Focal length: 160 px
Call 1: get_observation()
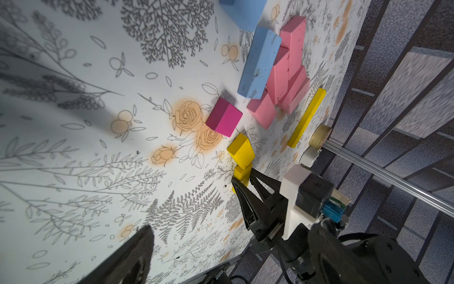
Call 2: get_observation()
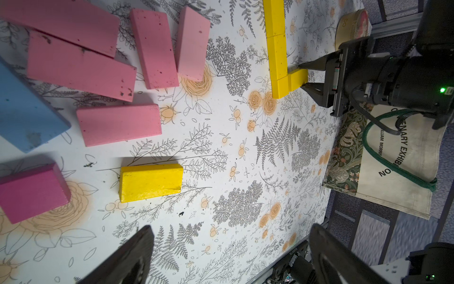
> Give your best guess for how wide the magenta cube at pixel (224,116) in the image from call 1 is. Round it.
The real width of the magenta cube at pixel (224,116) in the image from call 1 is roughly 3 cm.
